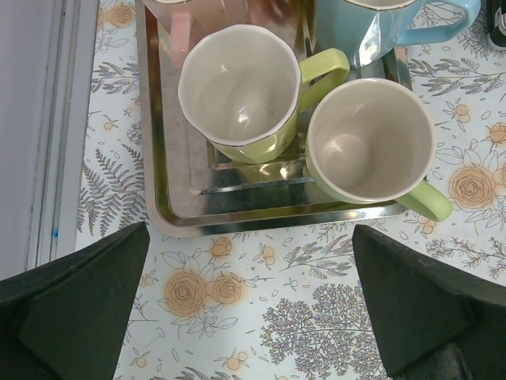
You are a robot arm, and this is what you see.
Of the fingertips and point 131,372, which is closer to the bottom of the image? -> Point 131,372 is closer to the bottom edge than the fingertips.
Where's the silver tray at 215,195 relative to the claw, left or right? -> Left, no doubt.
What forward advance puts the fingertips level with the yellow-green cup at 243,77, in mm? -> It's 180 mm.
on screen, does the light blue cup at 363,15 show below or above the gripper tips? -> The light blue cup at 363,15 appears above the gripper tips in the image.
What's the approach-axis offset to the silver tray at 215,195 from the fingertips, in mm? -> Close to 131 mm.
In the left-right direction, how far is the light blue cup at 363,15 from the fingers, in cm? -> 7.6 cm to the right or so.
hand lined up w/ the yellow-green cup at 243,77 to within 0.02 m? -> no
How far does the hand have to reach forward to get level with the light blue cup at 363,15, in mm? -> The light blue cup at 363,15: 159 mm.
